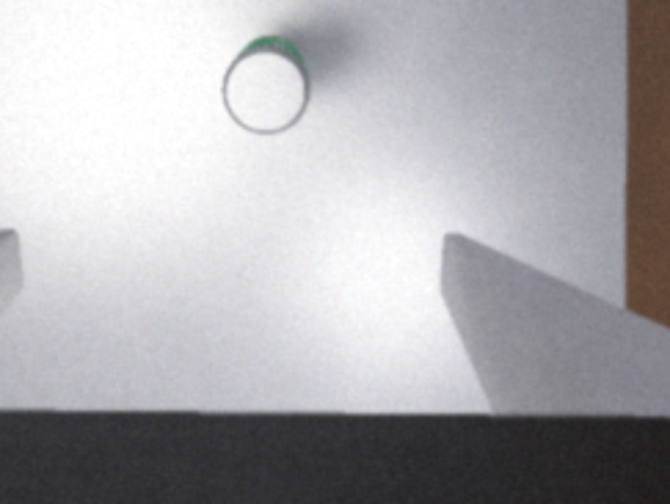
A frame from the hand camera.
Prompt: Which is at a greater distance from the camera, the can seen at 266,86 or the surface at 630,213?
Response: The surface at 630,213.

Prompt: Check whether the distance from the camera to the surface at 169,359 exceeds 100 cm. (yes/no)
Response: No.

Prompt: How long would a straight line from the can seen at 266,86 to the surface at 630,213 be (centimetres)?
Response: 137.4 cm.

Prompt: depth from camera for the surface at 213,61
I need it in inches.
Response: 19.3 in.

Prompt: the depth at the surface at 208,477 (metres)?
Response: 0.047 m.

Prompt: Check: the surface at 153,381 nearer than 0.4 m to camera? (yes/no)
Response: No.

